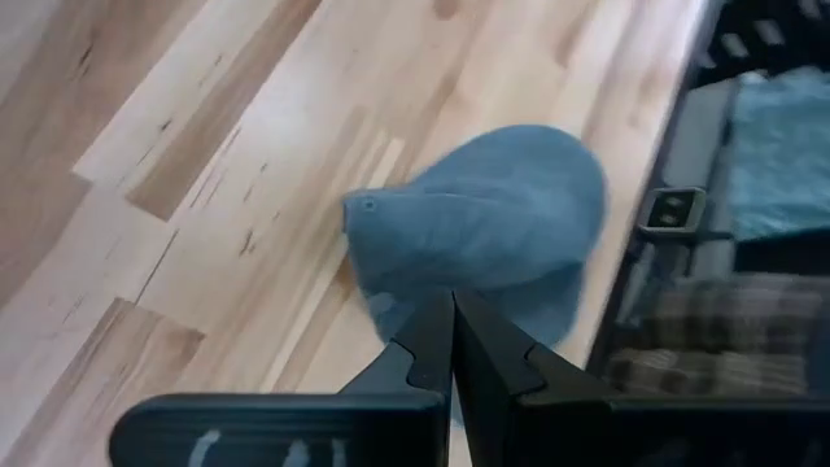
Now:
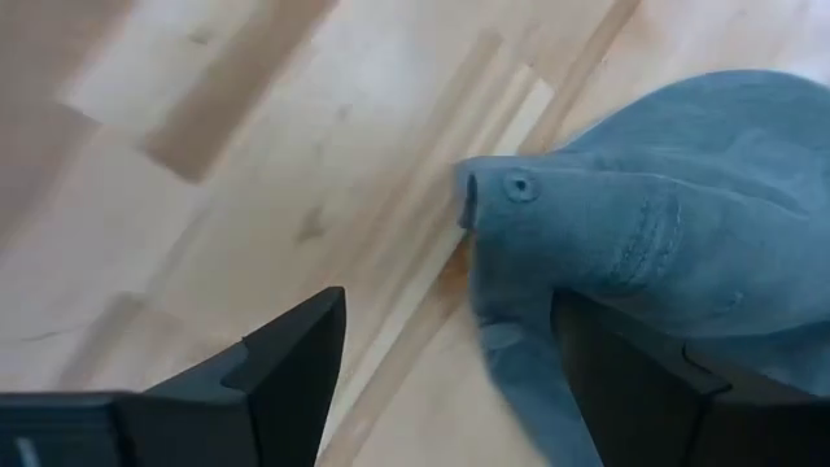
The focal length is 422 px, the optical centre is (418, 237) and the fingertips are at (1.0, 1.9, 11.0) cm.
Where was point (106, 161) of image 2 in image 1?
[104, 209]
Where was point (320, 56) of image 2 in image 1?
[245, 132]
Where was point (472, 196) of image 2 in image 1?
[345, 213]
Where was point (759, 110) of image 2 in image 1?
[528, 151]
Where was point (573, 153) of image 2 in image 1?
[414, 183]
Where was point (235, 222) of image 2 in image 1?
[194, 245]
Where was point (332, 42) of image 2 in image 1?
[251, 122]
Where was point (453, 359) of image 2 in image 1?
[354, 325]
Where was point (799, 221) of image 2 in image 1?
[528, 213]
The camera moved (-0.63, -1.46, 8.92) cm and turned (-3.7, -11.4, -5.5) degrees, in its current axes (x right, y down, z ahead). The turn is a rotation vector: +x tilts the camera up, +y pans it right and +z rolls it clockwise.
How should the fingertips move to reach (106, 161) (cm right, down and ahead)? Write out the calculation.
Same point in image 1: (104, 209)
Lens distortion: small
With the camera's turn undone = (104, 209) rotated by (3.7, 11.4, 5.5) degrees = (222, 163)
Shift in x = 222 - 106 = 116 px
Pixels from centre = 222 - 418 = -196 px
Depth = (focal length * move right - pixels from centre * move ahead) / shift = (422 * (-0.63) - (-196) * 8.92) / 116 = (-265.86 - (-1748.32)) / 116 = 1482.46 / 116 = 12.8 cm
Right of the camera = (x - centre x) * depth / focal length = (106 - 418) * 12.8 / 422 = -9.5 cm
Down from the camera = (y - centre y) * depth / focal length = (161 - 237) * 12.8 / 422 = -2.3 cm
From the fingertips = (right, down, depth) - fingertips = (-9.5, -2.3, 12.8) - (1.0, 1.9, 11.0) = (-10.5, -4.2, 1.8) cm
Between the fingers? no
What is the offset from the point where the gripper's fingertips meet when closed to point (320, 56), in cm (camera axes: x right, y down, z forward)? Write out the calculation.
Same point in image 1: (245, 132)
Lens distortion: small
With the camera's turn undone = (245, 132) rotated by (3.7, 11.4, 5.5) degrees = (346, 98)
Shift in y = 98 - 56 = 42 px
Pixels from centre = 98 - 237 = -139 px
Depth = (focal length * move down - pixels from centre * move ahead) / shift = (422 * (-1.46) - (-139) * 8.92) / 42 = (-616.12 - (-1239.88)) / 42 = 623.76 / 42 = 14.9 cm
Right of the camera = (x - centre x) * depth / focal length = (320 - 418) * 14.9 / 422 = -3.5 cm
Down from the camera = (y - centre y) * depth / focal length = (56 - 237) * 14.9 / 422 = -6.4 cm
From the fingertips = (right, down, depth) - fingertips = (-3.5, -6.4, 14.9) - (1.0, 1.9, 11.0) = (-4.5, -8.3, 3.9) cm
Between the fingers? no
